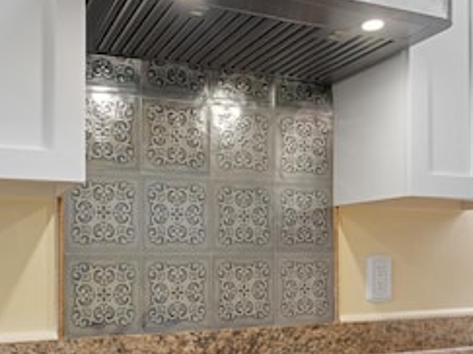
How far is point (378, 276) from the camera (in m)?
1.79
